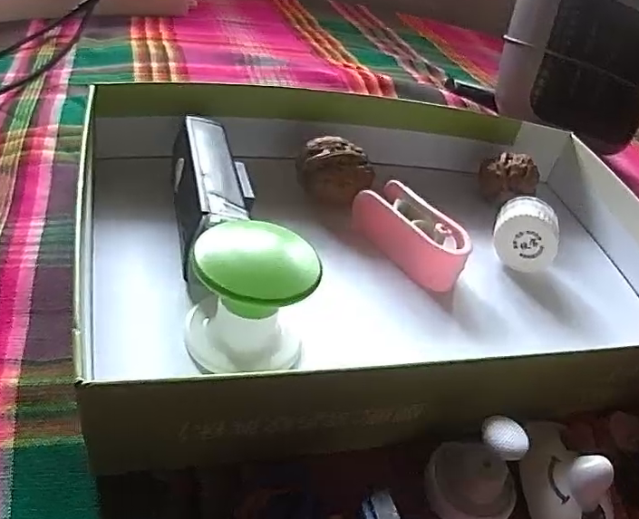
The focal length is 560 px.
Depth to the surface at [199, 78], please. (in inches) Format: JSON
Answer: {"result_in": 11.8}
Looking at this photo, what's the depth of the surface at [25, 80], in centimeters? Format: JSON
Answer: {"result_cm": 26.4}
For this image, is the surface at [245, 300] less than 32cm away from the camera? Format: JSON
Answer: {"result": true}
